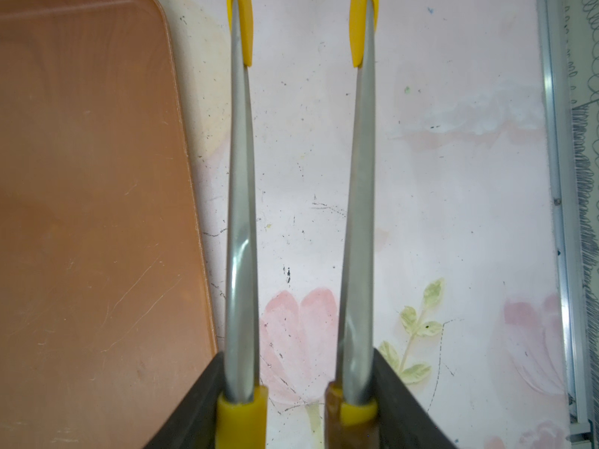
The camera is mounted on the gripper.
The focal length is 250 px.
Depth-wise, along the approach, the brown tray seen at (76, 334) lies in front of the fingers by 9 centimeters.
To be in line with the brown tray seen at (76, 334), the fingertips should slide 19 centimeters to the left.
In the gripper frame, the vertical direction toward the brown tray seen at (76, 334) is down.
